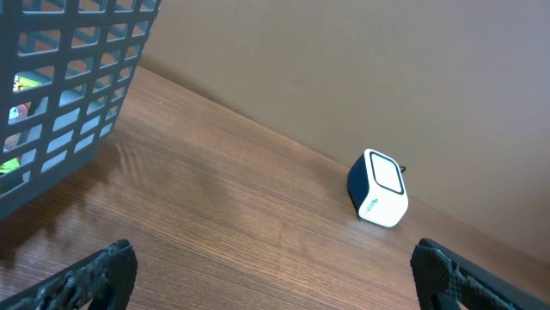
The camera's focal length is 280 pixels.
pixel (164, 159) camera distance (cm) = 38
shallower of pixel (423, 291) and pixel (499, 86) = pixel (423, 291)
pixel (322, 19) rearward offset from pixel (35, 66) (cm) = 37
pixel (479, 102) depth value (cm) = 58
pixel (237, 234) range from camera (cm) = 34
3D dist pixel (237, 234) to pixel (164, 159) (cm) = 15
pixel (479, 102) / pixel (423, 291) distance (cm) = 64
